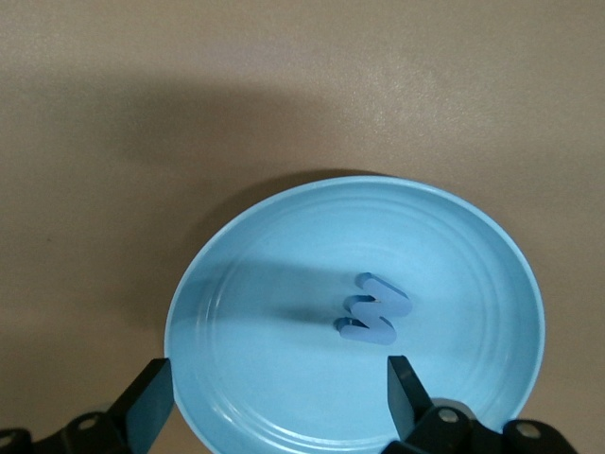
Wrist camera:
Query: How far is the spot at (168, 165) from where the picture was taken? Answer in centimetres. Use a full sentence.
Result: The depth of the spot at (168, 165) is 18.2 cm.
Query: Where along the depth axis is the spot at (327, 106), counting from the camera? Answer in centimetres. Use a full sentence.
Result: Along the camera's viewing axis, the spot at (327, 106) is 17.4 cm out.
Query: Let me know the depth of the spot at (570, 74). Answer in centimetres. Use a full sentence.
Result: The spot at (570, 74) lies at roughly 17.2 cm from the camera.
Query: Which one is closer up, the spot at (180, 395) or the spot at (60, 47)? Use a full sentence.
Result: Of the spot at (180, 395) and the spot at (60, 47), the lower depth value goes to the spot at (60, 47).
